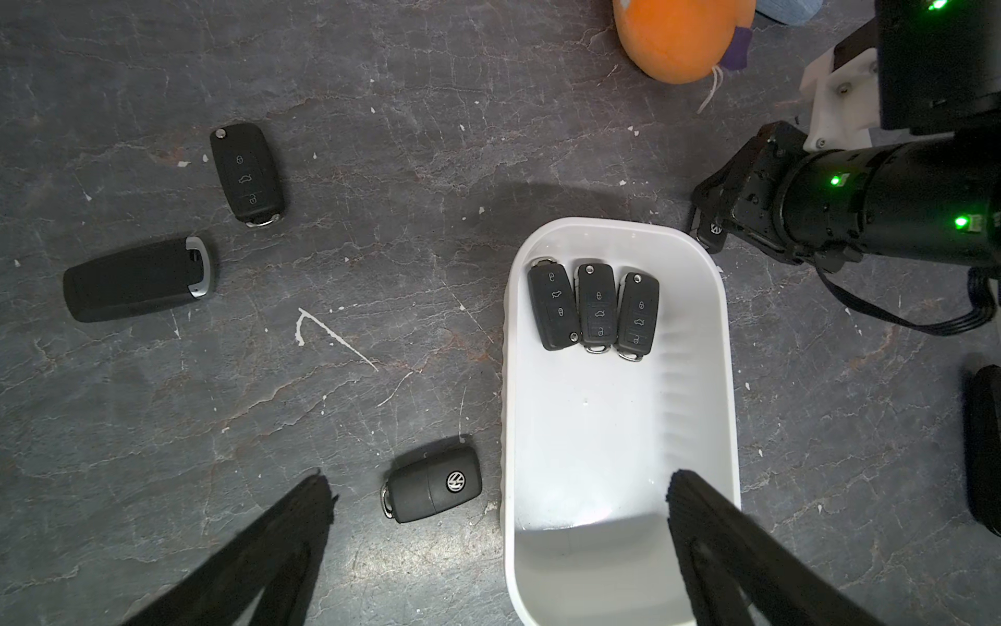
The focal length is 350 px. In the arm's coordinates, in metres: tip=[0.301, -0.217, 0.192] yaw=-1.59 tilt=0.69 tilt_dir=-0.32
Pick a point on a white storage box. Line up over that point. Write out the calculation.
White storage box: at (595, 433)
Where the gripper would land: (445, 416)
Error right in the image ≈ 0.119 m
Error up in the image ≈ -0.016 m
Image right, in the arm's axes = (cos(yaw), sin(yaw)) = (cos(-1.59), sin(-1.59)) = (-0.019, -1.000)
Image up, in the arm's axes = (-sin(yaw), cos(yaw)) = (1.000, -0.019)
Move = error right · image right + error up · image up = 0.119 · (-0.019, -1.000) + (-0.016) · (1.000, -0.019) = (-0.018, -0.119) m
New position = tip + move = (0.301, -0.217) + (-0.018, -0.119) = (0.283, -0.336) m
Length of the move = √((-0.018)² + (-0.119)²) = 0.120 m
Lined up already (within 0.02 m)? 0.120 ≥ 0.02, so no
